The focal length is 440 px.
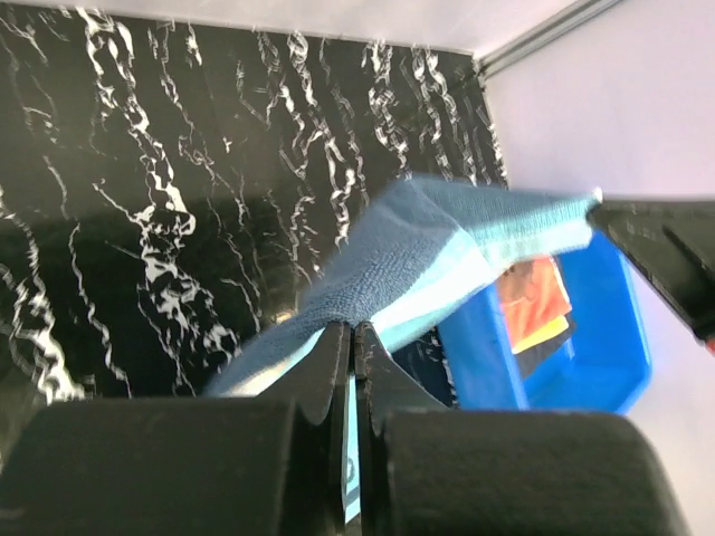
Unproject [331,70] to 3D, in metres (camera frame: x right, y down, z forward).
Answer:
(-0.036, -0.258, 0.555)

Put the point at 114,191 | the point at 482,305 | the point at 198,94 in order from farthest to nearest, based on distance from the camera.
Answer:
the point at 482,305
the point at 198,94
the point at 114,191

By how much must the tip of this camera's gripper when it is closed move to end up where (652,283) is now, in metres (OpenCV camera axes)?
(0.164, -0.013, 0.089)

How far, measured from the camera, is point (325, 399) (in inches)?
3.08

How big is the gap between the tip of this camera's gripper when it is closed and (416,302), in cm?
3.0

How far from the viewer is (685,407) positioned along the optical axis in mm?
726

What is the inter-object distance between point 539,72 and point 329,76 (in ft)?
1.39

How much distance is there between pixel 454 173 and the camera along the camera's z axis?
681 mm

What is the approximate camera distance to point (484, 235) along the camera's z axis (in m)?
0.21

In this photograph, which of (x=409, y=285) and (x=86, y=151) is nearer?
(x=409, y=285)

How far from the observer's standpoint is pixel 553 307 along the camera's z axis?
69.7cm

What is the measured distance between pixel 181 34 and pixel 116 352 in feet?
1.05

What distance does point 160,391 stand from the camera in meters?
0.38

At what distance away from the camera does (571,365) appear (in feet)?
2.62

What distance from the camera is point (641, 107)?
26.08 inches

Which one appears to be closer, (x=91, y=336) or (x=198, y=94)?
(x=91, y=336)

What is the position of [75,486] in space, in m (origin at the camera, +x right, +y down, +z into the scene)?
(-0.020, 0.015, 0.030)

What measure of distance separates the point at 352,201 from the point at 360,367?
18.16 inches

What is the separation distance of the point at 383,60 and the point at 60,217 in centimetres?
46.2

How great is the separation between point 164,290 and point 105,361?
0.248 ft

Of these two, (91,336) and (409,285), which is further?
(91,336)

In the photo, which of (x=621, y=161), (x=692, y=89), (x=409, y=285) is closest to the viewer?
(x=409, y=285)

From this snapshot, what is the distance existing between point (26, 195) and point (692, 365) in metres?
0.91

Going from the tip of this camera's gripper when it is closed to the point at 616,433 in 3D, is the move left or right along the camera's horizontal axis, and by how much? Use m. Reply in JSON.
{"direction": "right", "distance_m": 0.022}

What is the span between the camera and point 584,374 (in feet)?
2.52

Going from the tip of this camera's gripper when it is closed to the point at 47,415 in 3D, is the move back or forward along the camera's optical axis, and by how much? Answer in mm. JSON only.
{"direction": "back", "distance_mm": 115}

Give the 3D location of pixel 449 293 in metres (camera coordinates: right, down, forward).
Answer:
(0.037, 0.009, 0.177)
